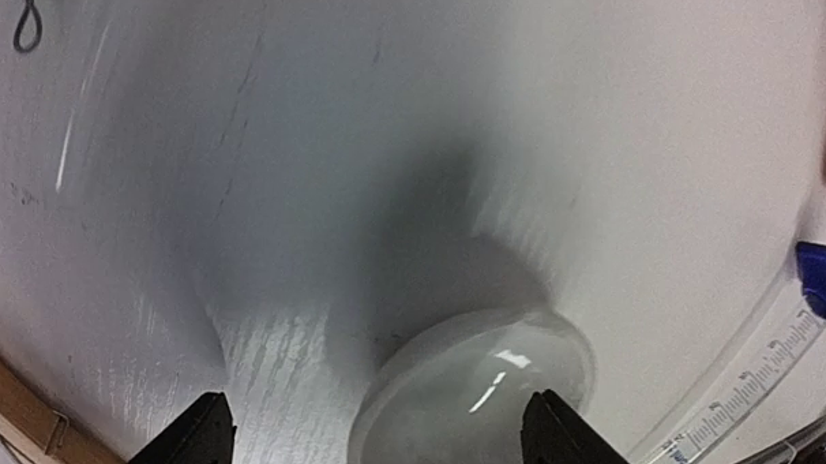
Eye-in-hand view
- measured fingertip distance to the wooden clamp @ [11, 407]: 93 mm
